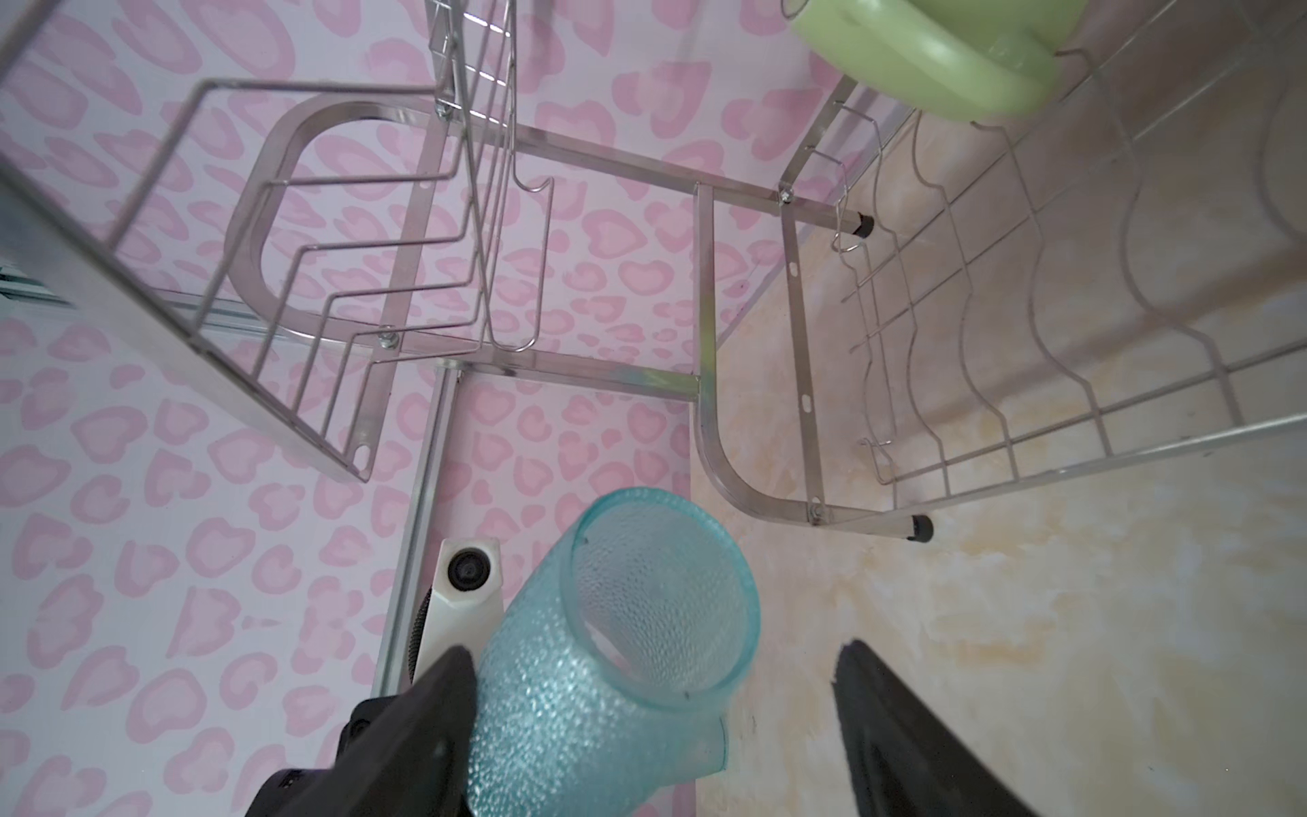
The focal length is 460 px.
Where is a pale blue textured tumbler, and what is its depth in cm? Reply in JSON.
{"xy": [587, 736], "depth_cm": 10.3}
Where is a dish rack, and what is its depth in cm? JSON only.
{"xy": [152, 313], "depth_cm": 8.6}
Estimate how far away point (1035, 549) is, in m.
0.226
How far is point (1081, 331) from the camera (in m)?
0.218
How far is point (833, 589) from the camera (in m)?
0.366
